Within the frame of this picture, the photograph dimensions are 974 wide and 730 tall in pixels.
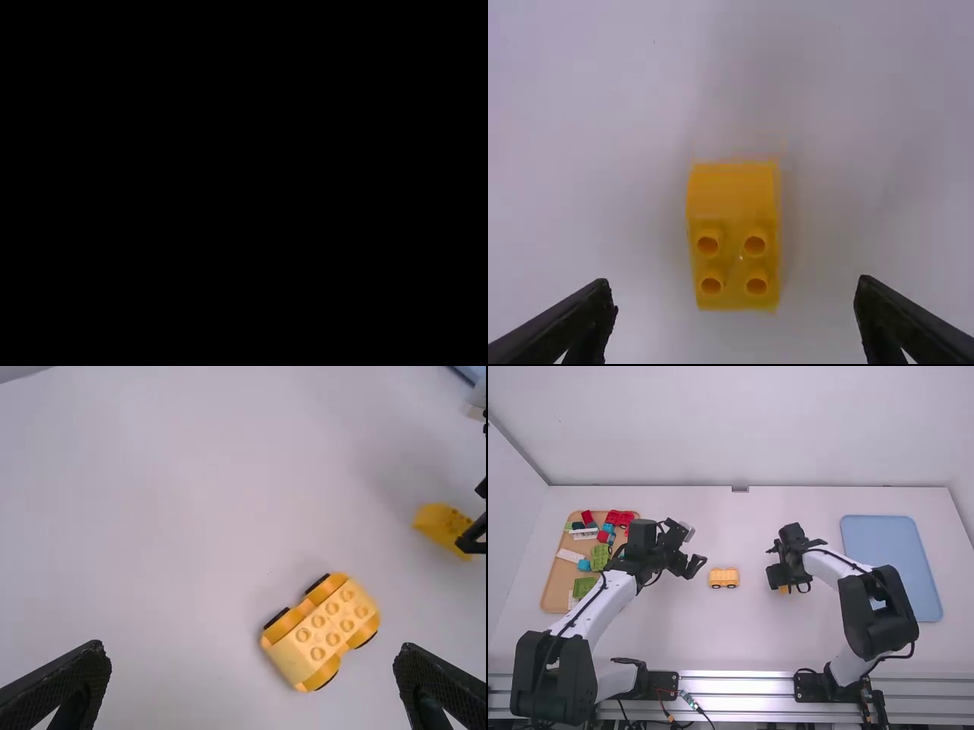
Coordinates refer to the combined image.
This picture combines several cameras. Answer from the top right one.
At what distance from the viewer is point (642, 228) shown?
12.8 cm

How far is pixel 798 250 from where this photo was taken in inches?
4.88

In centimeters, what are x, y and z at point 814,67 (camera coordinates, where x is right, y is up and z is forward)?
(2.9, 4.1, 10.4)

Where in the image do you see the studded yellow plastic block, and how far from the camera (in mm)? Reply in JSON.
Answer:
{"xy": [735, 204], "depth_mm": 98}

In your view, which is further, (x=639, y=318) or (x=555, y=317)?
(x=639, y=318)

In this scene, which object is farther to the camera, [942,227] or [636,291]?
[636,291]

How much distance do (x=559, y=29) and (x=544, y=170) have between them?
5.6cm

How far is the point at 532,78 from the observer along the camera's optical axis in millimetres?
115

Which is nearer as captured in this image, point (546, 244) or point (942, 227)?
point (942, 227)

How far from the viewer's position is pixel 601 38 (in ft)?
0.355

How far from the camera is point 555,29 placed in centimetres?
10.9

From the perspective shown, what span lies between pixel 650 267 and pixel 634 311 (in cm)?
2.7

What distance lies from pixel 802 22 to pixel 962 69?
5.6 centimetres

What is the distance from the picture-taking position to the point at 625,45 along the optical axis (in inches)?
4.25

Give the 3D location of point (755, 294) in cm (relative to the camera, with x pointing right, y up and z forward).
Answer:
(0.8, -3.8, 10.3)

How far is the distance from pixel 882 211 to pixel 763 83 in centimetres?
6.7

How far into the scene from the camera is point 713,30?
104mm

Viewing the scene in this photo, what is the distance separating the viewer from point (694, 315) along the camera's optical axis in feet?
0.455
